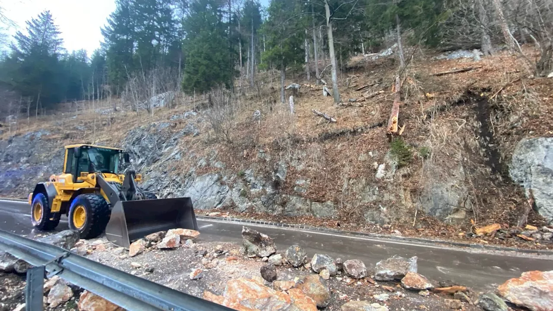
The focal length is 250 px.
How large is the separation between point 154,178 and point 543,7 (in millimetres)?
18354

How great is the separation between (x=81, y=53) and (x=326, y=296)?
6320 cm

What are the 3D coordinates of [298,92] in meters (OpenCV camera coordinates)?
(1.61, -4.63, 18.75)

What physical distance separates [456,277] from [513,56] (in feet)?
39.6

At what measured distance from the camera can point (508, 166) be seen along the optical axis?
739 cm

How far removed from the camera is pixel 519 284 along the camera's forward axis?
3.19m

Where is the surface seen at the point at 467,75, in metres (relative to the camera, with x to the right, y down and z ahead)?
(8.61, -3.61, 11.48)

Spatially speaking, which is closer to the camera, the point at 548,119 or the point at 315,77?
the point at 548,119

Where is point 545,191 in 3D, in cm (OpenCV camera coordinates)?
(688, 92, 653)

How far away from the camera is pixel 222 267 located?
432 cm

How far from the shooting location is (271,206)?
10242 mm

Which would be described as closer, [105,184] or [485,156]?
[105,184]

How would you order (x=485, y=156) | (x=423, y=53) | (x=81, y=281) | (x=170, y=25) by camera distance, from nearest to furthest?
(x=81, y=281) → (x=485, y=156) → (x=423, y=53) → (x=170, y=25)

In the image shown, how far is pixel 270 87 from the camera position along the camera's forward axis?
856 inches

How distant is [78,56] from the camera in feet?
157

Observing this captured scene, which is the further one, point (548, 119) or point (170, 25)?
point (170, 25)

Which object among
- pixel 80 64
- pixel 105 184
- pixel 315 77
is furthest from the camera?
pixel 80 64

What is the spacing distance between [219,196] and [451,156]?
29.9 ft

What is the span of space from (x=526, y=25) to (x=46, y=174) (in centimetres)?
2978

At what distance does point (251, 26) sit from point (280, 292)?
26.9m

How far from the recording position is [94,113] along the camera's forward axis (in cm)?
3147

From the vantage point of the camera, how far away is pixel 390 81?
47.8 feet

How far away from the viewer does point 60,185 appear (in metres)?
7.20
